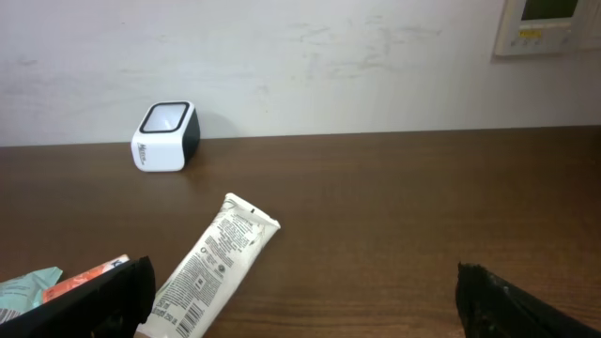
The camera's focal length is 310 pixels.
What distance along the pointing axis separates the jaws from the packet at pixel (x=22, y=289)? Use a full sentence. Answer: Along the gripper's pointing direction, the packet at pixel (x=22, y=289) lies ahead of the fingertips by 12.8 centimetres.
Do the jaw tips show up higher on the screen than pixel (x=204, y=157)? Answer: No.
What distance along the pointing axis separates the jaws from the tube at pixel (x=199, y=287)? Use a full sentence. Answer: Along the gripper's pointing direction, the tube at pixel (x=199, y=287) lies ahead of the fingertips by 12.1 centimetres.
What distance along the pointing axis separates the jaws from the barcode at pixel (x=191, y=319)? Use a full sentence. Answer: Along the gripper's pointing direction, the barcode at pixel (x=191, y=319) lies ahead of the fingertips by 9.5 centimetres.
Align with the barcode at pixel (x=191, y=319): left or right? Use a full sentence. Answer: To line up with the barcode at pixel (x=191, y=319), the gripper must shift left.
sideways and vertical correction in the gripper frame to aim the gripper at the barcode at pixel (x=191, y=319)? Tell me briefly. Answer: Shift 8.5 centimetres to the left and 13.7 centimetres down.
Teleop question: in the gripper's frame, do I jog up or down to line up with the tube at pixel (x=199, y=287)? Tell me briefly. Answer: You'd move down.
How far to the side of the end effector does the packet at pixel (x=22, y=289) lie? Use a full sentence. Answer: The side-to-side move that centers the gripper on the packet at pixel (x=22, y=289) is 24.8 centimetres to the left.
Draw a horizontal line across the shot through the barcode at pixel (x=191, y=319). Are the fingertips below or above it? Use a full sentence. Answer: In the shot, the fingertips are above the barcode at pixel (x=191, y=319).
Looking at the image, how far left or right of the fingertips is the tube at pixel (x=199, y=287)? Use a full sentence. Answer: The left/right displacement of the tube at pixel (x=199, y=287) relative to the tool tip is 8.4 centimetres to the left.
